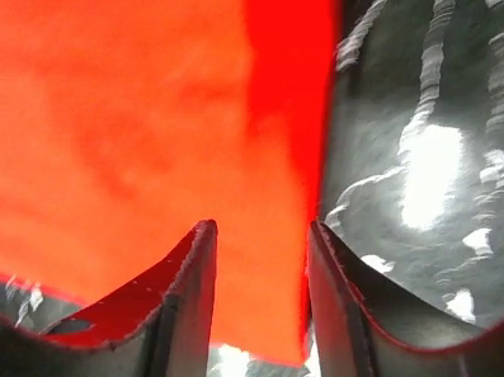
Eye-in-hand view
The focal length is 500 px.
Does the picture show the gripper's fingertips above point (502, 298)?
yes
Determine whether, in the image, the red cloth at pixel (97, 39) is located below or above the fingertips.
above
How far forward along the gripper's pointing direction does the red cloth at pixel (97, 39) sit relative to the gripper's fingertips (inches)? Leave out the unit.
3.1
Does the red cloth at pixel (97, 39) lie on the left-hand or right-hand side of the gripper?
left
